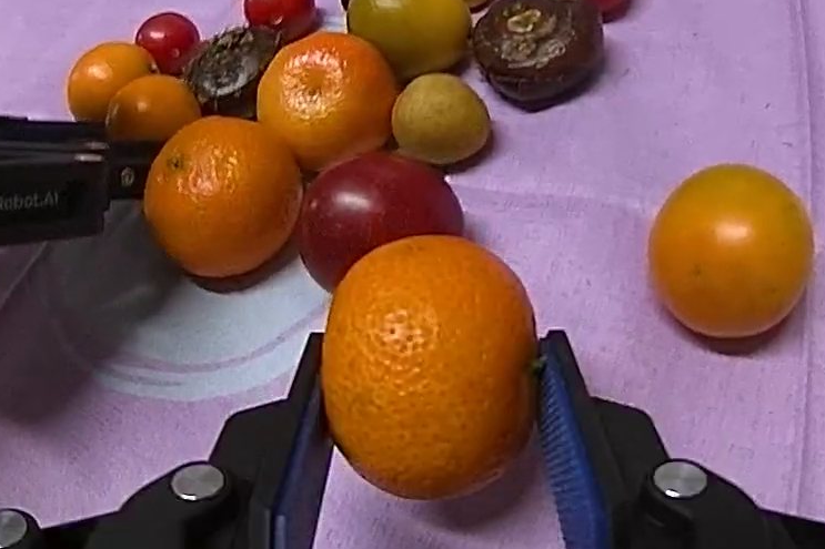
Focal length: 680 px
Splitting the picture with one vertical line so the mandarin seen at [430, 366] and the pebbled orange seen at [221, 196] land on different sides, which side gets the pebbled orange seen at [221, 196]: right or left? left
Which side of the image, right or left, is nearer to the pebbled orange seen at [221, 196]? left
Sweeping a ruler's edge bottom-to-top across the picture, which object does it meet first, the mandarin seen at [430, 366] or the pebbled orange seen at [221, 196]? the mandarin
